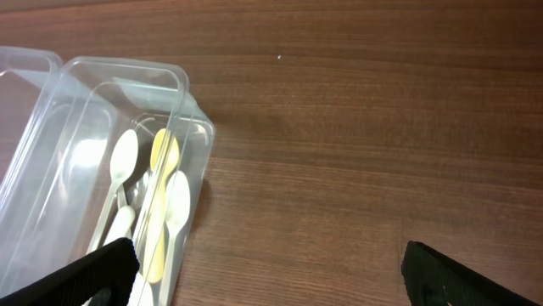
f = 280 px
Figure out whether the container seen at [100, 97] lies left or right of the hand.
Answer:
left
Along the gripper's own up/down axis, how far is the yellow utensil seen at [153, 256] from the gripper's pointing line (cm)? A rough figure will do. Leave out the unit. Use signs: + is up.
Answer:
-14
Tell me the distance between the camera and the container seen at [100, 97]. Give it in cm. A rough figure will do. Leave out the unit.
Answer:
29
I want to know the distance between the gripper fingertips and the spoon seen at [178, 190]. Give it in cm. A rough figure will do. Leave out the unit.
Answer:
21
In the photo, does the yellow utensil seen at [153, 256] appear to the left of the hand?
Answer:
yes
